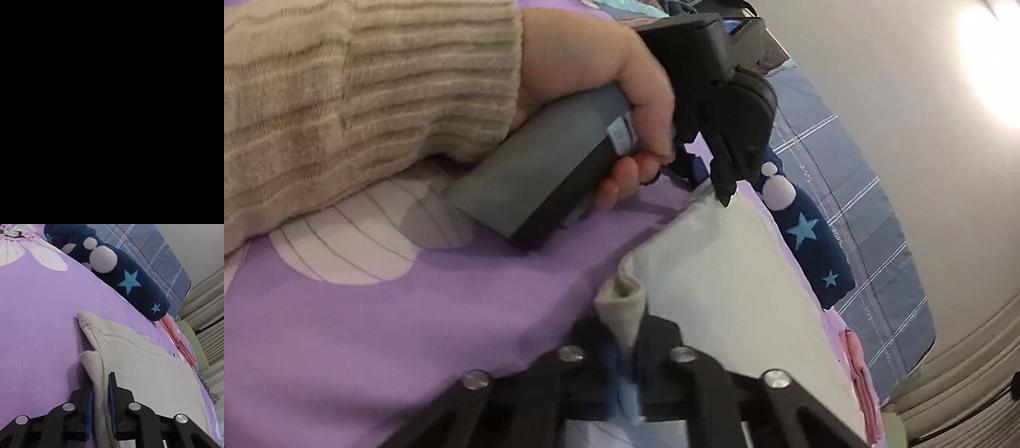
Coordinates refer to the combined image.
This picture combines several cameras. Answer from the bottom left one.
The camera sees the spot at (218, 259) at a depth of 1.31 meters.
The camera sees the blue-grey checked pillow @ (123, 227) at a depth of 0.77 meters.
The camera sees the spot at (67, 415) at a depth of 0.07 meters.
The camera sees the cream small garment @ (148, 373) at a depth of 0.19 meters.
